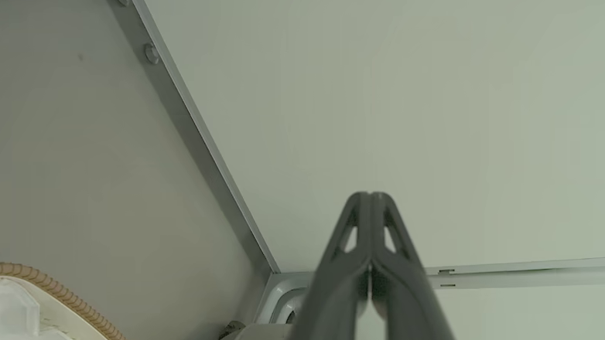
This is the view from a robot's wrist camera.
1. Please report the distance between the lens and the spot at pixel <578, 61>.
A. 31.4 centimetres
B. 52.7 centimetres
B
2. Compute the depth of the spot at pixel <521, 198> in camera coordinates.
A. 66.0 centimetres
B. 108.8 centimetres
A
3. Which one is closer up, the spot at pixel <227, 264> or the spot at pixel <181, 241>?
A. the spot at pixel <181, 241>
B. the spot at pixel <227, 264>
A
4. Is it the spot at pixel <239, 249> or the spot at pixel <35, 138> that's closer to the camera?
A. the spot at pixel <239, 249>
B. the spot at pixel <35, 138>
B
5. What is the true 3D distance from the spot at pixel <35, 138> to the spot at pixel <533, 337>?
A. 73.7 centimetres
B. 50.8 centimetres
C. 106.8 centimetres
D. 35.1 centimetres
C
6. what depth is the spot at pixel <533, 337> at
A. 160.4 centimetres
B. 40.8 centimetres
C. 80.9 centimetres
C
